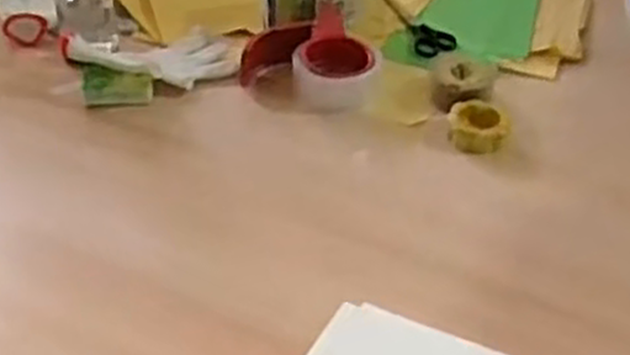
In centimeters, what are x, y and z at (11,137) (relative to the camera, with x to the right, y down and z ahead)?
(-31.7, -4.2, 97.9)

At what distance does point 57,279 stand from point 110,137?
0.20m

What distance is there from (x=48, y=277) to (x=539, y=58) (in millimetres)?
606

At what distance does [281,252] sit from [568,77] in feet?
1.47

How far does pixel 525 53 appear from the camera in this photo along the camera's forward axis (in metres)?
1.11

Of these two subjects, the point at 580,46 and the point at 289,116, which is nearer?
the point at 289,116

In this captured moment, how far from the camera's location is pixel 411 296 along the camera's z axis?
80.6 centimetres

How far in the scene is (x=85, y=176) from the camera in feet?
3.06

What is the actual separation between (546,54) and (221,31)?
0.39 meters

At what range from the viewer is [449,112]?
1002 mm

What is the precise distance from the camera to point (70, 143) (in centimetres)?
97.0

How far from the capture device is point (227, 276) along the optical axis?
829 mm

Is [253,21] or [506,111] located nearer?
[506,111]

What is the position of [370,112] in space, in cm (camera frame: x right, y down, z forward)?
(6.0, -7.0, 101.4)

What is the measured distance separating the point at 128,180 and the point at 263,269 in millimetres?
183

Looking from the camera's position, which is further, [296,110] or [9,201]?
[296,110]

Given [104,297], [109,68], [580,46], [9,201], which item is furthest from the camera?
[580,46]

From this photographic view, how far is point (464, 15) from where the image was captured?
117.0 cm

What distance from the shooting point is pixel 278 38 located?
3.409ft

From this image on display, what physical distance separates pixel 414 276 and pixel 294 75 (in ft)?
1.02

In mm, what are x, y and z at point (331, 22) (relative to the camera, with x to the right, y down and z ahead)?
(18, -176, 1062)

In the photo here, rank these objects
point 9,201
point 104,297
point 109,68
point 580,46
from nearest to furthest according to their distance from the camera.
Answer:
point 104,297 → point 9,201 → point 109,68 → point 580,46

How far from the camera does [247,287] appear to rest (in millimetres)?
821
